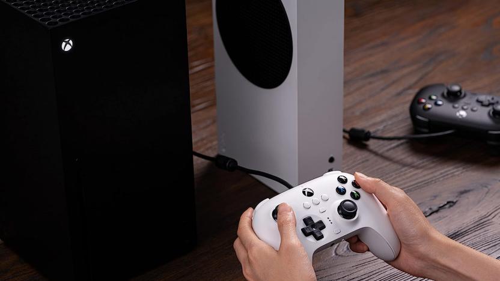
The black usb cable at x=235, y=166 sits 138 centimeters from the camera.
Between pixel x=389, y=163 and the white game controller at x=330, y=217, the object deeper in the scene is pixel x=389, y=163.
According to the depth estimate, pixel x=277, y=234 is 114 centimeters from the camera.
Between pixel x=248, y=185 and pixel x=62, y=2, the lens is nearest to pixel x=62, y=2.
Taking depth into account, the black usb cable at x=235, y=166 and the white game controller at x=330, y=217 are 24 centimeters apart.
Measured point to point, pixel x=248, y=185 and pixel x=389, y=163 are 18 centimeters apart.
